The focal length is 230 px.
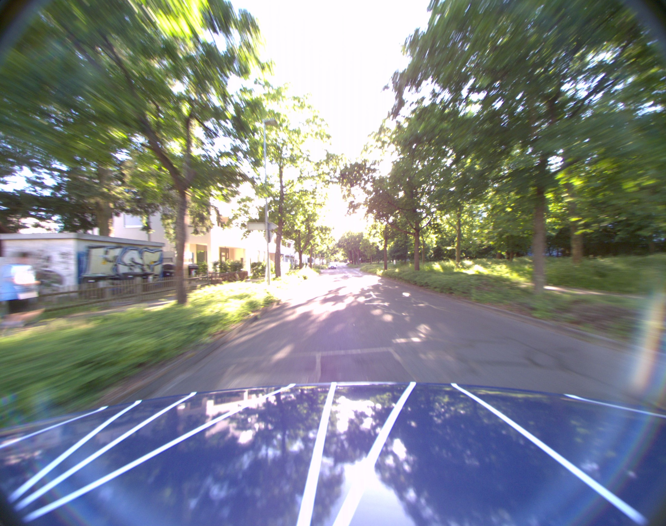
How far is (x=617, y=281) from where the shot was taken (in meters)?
8.94

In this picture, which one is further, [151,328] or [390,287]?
[390,287]

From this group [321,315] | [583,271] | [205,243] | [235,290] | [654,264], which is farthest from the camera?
[205,243]

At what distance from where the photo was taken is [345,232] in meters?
64.6

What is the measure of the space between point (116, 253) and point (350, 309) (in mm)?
11814

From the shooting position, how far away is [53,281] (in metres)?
9.43

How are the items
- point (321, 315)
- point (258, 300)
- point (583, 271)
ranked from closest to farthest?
1. point (321, 315)
2. point (258, 300)
3. point (583, 271)

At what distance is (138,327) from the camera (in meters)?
4.35

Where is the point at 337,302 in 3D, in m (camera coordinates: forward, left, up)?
(9.89, -0.13, -1.57)

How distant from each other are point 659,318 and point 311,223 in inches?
924

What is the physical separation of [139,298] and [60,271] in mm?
3762

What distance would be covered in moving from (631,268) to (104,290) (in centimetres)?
2162

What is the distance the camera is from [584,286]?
9683 mm

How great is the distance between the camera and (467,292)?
29.2ft

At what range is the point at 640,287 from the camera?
8020mm

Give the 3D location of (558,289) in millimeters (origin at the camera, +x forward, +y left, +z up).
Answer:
(10191, -9761, -1028)

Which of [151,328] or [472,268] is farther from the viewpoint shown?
[472,268]

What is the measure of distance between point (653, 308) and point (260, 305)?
9.51 metres

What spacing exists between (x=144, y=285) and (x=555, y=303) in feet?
46.5

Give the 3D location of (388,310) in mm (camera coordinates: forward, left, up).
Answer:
(7806, -1820, -1506)

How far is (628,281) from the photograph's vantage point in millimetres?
8592

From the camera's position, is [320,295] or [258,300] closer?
[258,300]

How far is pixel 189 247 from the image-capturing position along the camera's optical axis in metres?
22.9
